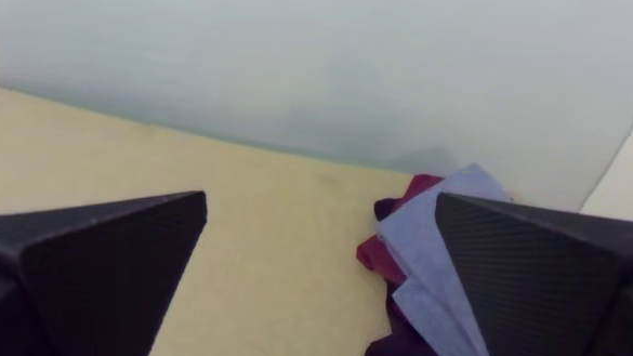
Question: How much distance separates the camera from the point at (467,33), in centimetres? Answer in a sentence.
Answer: The camera is 46.0 cm from the point at (467,33).

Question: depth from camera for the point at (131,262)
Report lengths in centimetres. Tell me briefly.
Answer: 7.1 cm.

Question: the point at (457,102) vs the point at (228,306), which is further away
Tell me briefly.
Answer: The point at (457,102), by depth.

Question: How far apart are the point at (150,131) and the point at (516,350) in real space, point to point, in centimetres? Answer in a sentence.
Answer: It's about 58.8 cm.

